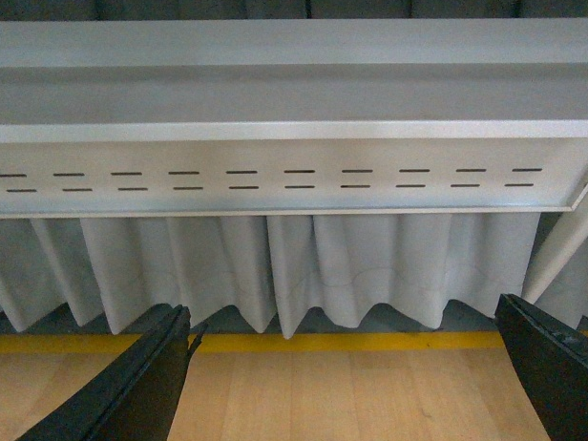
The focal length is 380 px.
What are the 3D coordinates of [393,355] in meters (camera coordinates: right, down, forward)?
(0.214, 0.289, 0.808)

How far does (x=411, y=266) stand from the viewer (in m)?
0.727

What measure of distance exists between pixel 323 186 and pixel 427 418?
0.467 m

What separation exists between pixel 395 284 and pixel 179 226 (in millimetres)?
434

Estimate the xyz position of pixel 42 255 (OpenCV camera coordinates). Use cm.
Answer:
(-52.5, 7.3, 79.1)

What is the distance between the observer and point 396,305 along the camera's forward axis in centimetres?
75.0

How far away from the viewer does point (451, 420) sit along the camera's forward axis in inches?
26.68

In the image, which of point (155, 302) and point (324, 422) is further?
point (155, 302)

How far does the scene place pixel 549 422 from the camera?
0.081 metres

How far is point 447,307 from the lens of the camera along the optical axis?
85.7cm

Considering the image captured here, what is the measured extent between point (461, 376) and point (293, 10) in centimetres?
74.4

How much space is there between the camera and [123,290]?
757 mm

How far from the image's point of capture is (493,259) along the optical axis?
2.334ft

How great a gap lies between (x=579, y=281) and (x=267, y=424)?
0.655 m

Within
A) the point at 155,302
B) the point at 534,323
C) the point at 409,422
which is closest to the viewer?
the point at 534,323

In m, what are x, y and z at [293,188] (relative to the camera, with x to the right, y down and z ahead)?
(-0.001, -0.050, 0.592)

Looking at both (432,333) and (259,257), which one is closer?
(259,257)

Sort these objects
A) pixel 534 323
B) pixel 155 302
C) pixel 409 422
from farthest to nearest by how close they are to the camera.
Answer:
pixel 155 302 → pixel 409 422 → pixel 534 323

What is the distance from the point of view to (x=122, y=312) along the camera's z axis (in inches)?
30.38

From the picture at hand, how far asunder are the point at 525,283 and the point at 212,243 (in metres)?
0.614

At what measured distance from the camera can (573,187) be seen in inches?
22.53

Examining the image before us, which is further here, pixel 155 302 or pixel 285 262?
pixel 155 302

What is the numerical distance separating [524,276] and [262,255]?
0.502 meters
